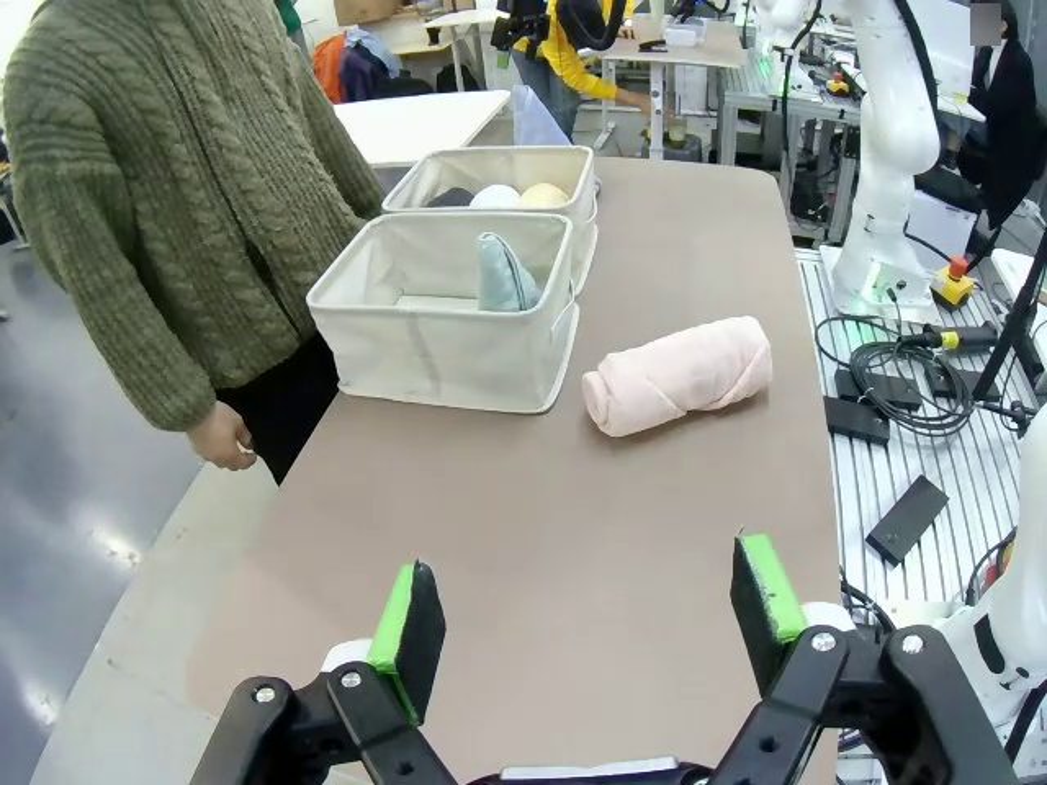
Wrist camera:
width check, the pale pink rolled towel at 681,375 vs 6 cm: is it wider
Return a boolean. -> true
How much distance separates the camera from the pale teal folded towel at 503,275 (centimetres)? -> 58.5
